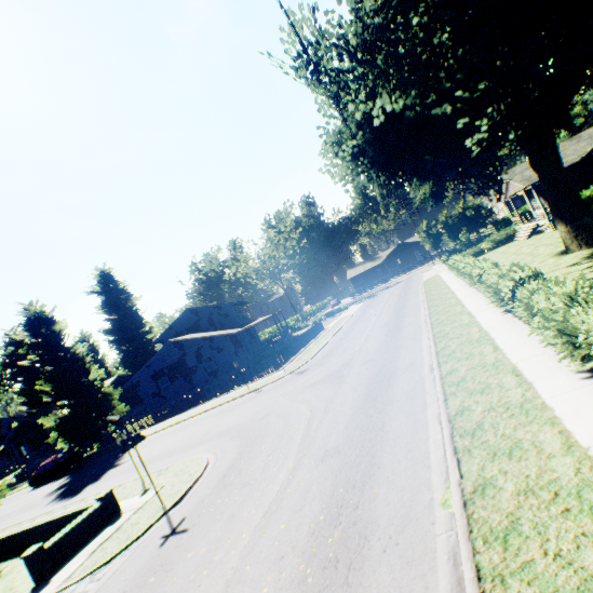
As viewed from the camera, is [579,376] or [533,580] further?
[579,376]

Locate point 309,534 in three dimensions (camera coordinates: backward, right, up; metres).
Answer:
(-6.59, 0.26, -4.51)

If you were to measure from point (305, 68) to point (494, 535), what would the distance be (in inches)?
574

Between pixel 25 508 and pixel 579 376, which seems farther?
pixel 25 508

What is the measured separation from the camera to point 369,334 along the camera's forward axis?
935 inches

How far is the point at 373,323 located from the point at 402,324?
619 centimetres

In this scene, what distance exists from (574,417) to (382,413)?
5.12 meters

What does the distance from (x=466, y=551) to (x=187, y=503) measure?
29.8ft

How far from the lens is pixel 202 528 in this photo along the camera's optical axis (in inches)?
349

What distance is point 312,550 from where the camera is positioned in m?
6.12

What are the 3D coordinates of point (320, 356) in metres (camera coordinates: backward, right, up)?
(-24.58, 1.75, -4.33)

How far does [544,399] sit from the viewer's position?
22.1 feet

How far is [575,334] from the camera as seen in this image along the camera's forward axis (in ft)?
24.3

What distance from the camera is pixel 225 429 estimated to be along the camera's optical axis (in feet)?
58.2

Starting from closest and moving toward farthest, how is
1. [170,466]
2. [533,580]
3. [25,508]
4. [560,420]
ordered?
[533,580]
[560,420]
[170,466]
[25,508]

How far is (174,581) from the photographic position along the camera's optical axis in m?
7.30

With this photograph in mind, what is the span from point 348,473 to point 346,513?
4.44ft

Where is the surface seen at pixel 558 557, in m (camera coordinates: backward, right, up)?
(-3.80, 2.99, -2.97)

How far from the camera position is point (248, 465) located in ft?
37.8

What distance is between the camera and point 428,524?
17.6 feet

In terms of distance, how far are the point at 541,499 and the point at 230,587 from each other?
5.40m

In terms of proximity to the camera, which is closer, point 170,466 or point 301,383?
point 170,466

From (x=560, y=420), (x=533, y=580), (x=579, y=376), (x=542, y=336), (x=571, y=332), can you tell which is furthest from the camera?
(x=542, y=336)
